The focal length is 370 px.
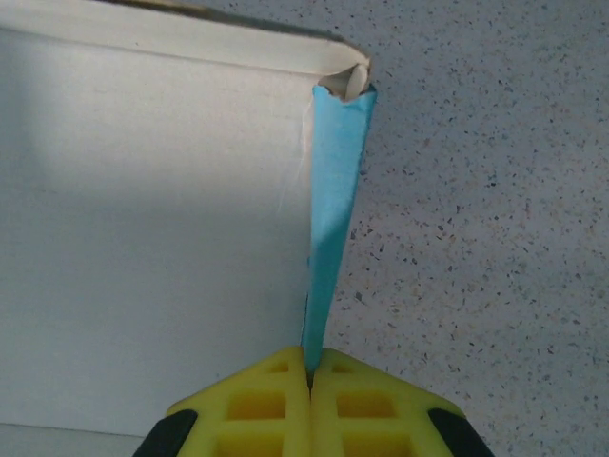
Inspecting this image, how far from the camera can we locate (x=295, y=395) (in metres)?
0.069

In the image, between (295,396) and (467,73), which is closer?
(295,396)

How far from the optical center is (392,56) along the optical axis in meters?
0.232

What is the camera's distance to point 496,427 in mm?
170

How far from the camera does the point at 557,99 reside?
0.232m

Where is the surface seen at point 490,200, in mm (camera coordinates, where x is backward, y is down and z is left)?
(-206, -18, -103)

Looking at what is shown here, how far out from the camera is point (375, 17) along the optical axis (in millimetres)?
240

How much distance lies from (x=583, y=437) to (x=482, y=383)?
51 millimetres

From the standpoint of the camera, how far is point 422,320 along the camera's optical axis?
18.3cm

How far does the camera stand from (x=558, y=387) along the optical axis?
0.178 meters

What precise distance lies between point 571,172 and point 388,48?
133 millimetres

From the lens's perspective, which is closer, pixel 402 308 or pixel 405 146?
pixel 402 308

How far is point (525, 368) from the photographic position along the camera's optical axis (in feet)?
0.589

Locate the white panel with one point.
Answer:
(143,238)

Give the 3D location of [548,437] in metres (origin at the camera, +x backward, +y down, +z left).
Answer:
(-0.171, 0.095, -0.112)

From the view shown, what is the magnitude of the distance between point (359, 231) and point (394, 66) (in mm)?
112

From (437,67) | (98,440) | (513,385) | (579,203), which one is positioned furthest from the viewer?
(437,67)

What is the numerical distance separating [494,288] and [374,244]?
0.066m
